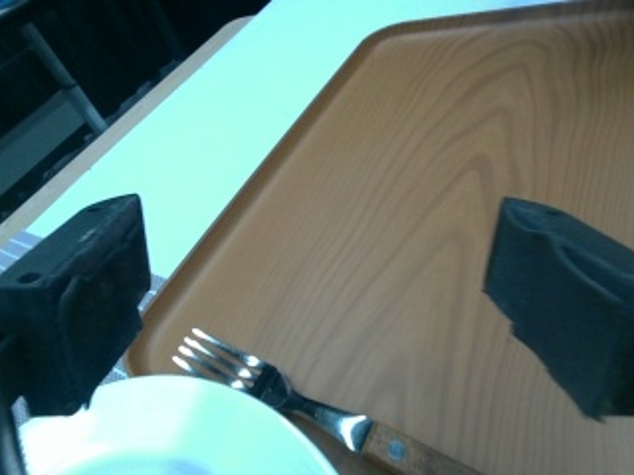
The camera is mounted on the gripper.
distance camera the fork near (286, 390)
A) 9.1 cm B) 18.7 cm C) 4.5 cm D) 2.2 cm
B) 18.7 cm
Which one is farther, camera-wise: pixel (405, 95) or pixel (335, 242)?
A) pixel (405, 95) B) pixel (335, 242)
A) pixel (405, 95)
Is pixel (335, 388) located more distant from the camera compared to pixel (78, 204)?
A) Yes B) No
B) No
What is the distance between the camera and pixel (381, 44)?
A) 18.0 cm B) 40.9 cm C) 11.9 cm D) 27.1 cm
B) 40.9 cm
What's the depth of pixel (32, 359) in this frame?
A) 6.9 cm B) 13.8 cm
A) 6.9 cm
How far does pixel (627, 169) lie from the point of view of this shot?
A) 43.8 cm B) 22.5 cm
B) 22.5 cm
